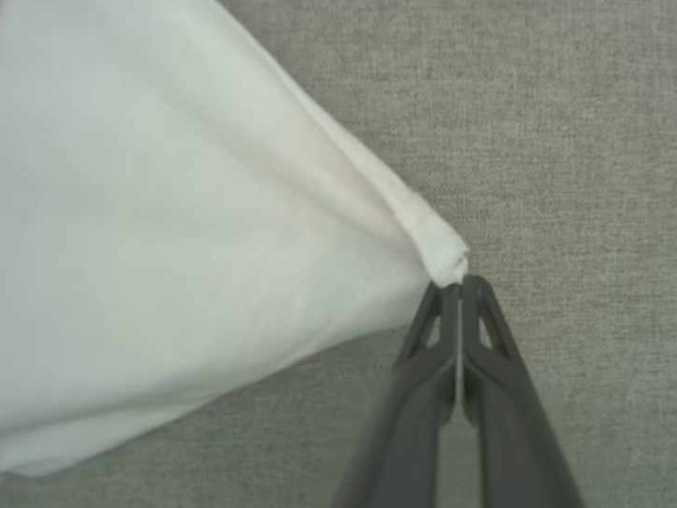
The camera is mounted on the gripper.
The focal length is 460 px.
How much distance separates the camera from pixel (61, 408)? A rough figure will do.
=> 0.12 m.
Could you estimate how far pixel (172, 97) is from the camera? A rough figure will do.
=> 0.11 m.
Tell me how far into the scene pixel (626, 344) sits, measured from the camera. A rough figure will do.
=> 0.11 m.
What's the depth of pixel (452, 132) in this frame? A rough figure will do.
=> 0.11 m.
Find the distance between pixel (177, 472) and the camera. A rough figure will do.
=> 0.13 m.
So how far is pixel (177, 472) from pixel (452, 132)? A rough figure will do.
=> 0.11 m.
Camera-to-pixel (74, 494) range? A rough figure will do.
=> 0.13 m.
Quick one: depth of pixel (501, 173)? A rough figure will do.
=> 0.11 m.
